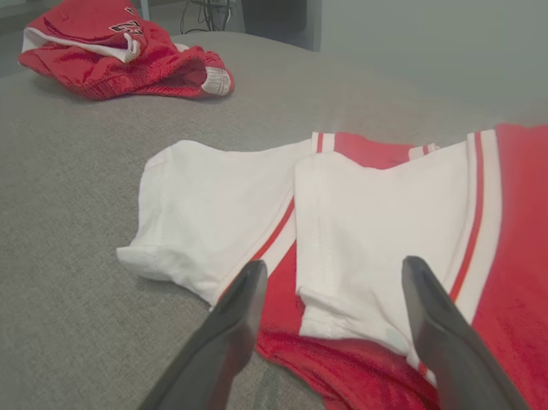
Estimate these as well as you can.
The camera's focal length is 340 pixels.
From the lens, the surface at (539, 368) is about 10.4 cm away.
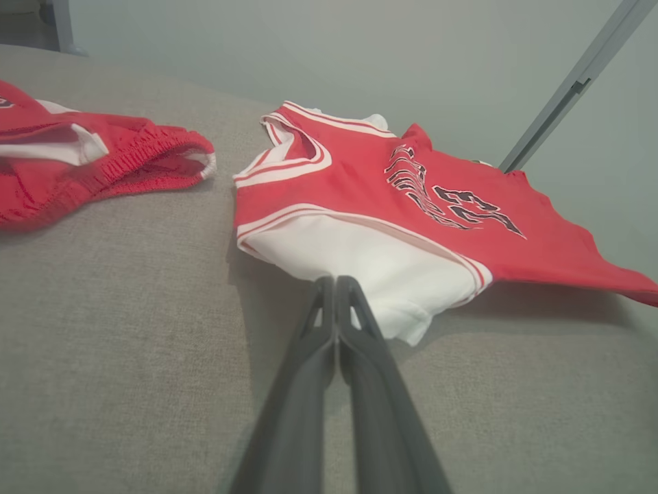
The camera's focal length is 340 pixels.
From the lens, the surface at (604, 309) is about 33.4 cm away.
